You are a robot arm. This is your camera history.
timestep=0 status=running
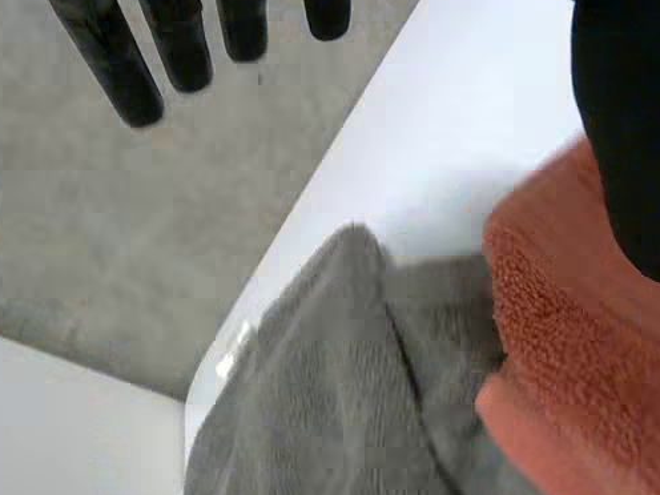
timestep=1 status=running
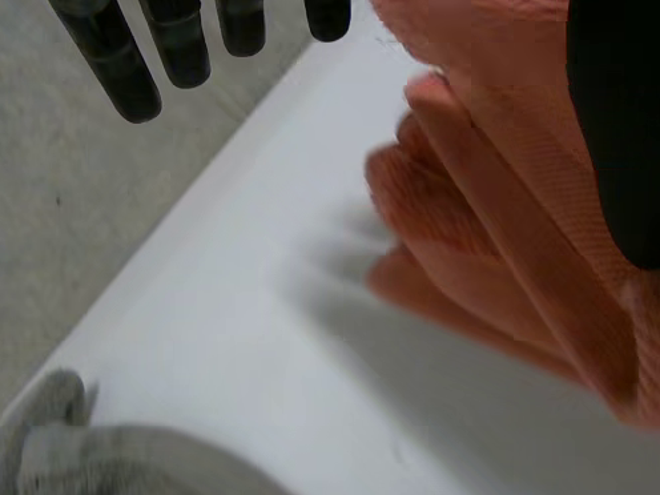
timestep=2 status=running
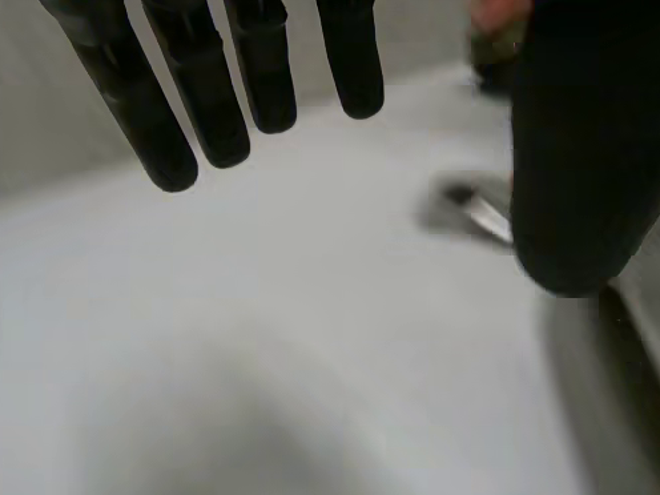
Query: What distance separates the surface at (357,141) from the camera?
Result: 25.9 inches.
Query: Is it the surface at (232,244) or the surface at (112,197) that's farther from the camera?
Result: The surface at (112,197).
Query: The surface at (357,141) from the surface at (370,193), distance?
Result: 7.5 inches.
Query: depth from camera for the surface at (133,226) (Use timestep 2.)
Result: 20.4 inches.
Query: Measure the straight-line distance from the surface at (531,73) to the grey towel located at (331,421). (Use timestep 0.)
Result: 8.3 inches.
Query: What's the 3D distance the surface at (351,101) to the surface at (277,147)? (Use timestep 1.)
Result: 3.6 inches.
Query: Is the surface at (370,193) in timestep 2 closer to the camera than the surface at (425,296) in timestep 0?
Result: No.
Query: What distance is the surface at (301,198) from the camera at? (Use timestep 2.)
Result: 19.8 inches.
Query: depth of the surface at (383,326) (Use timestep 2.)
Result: 12.9 inches.
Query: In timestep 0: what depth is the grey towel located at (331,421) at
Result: 9.2 inches.
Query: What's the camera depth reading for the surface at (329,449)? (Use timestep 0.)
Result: 9.0 inches.
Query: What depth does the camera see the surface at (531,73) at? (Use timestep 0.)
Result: 11.1 inches.
